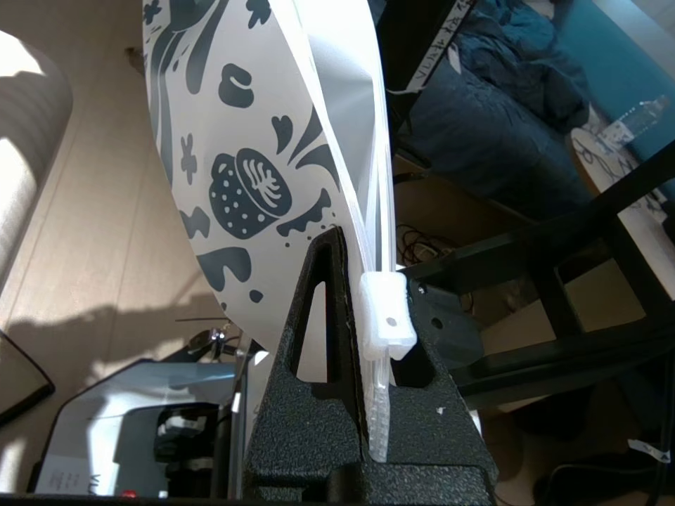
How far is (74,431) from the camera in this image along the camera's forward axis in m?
0.621

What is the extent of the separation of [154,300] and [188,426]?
1.418 ft

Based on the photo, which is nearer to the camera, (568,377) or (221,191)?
(221,191)

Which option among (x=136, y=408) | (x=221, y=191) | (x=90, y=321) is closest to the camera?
(x=221, y=191)

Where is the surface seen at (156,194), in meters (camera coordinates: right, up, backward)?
(-0.525, 0.170, -1.288)

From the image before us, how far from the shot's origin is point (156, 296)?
110.8 centimetres

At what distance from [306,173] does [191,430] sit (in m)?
0.749

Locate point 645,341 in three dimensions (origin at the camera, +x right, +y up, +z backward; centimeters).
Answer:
(15.5, -4.5, -24.0)

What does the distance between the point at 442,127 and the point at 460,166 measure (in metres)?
0.172

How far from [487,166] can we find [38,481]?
1.485m

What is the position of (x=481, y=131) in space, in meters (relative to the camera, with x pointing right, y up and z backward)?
(0.457, 0.392, -1.506)

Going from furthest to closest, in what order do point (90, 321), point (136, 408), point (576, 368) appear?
point (90, 321), point (136, 408), point (576, 368)

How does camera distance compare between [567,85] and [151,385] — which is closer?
[151,385]

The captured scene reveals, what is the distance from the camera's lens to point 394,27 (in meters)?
0.396

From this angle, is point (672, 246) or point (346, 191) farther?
point (672, 246)

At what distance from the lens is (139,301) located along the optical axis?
107.3 cm

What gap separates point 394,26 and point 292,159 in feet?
1.040

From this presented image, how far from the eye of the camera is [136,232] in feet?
3.842

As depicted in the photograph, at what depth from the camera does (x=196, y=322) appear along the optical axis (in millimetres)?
1144

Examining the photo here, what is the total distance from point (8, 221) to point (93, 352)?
807mm

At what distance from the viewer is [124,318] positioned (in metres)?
1.023

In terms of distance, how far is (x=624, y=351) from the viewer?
242 mm

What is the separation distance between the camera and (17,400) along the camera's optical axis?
0.806m
